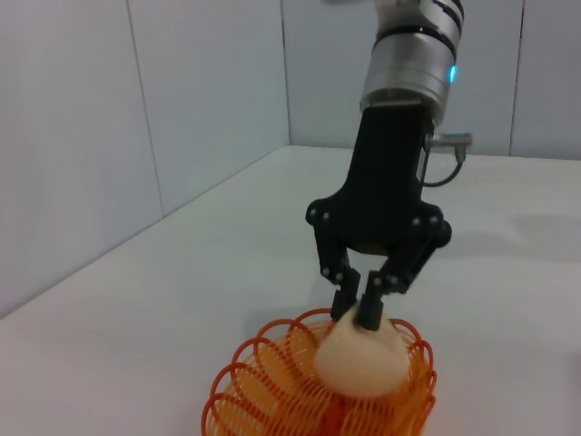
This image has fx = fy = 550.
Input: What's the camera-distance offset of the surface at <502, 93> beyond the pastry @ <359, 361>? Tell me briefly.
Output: Roughly 21 inches farther from the camera.
